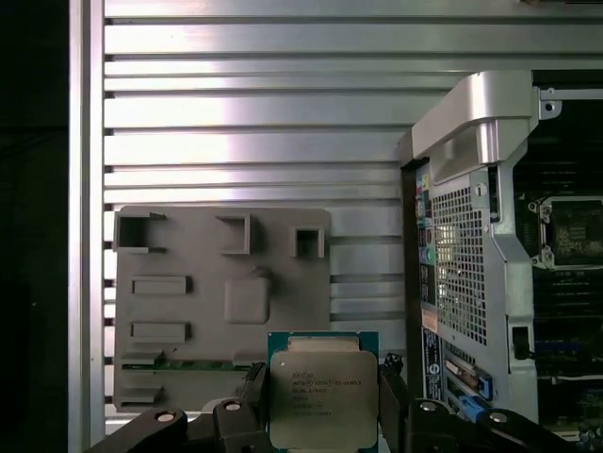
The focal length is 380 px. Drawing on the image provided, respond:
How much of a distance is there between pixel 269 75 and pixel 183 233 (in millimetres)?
189

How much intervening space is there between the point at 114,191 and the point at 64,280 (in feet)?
3.329

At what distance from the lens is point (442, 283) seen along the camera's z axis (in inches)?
12.60

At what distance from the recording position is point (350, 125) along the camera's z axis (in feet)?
1.297

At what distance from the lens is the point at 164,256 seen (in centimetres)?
38.2

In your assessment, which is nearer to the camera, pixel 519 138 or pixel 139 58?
pixel 519 138

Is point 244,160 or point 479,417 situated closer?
point 479,417

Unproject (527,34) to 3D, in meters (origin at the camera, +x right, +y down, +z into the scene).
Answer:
(0.246, -0.214, 0.401)

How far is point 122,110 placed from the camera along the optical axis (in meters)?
0.392

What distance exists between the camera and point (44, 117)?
121.3 cm

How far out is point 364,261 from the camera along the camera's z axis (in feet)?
1.286

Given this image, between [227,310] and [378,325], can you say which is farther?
[378,325]

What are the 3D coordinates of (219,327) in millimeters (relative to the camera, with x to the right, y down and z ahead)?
(-83, 97, 380)

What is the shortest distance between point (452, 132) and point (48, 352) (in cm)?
139.0

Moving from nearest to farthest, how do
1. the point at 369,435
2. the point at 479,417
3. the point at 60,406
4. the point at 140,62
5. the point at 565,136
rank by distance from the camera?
the point at 479,417 → the point at 369,435 → the point at 565,136 → the point at 140,62 → the point at 60,406

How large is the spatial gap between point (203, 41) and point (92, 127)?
0.148 m

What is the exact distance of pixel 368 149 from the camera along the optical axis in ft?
1.296

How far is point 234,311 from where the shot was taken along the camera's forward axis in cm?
24.3

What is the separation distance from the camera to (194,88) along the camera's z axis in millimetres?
394

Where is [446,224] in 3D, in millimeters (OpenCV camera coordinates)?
(121, -6, 310)

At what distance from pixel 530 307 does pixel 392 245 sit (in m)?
0.178

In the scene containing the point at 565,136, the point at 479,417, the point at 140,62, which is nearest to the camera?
the point at 479,417

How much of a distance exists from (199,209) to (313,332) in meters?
0.252
